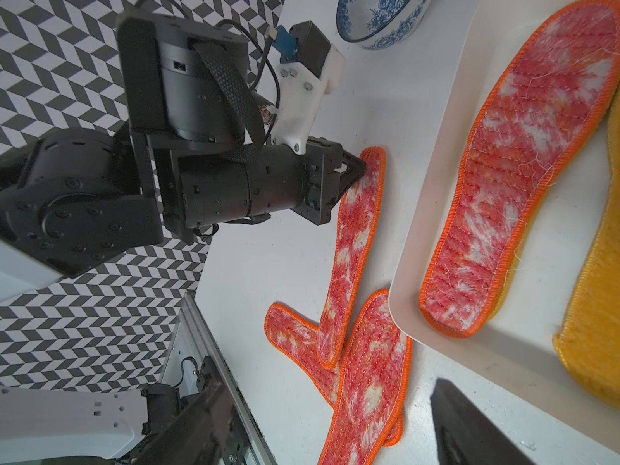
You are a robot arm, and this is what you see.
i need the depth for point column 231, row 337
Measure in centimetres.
47.7 cm
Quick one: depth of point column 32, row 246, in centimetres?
15.9 cm
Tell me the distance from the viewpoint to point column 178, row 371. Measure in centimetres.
61.2 cm
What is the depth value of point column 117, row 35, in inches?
5.5 in
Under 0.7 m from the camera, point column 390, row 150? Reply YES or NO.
YES
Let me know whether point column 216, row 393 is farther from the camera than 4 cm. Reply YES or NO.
YES
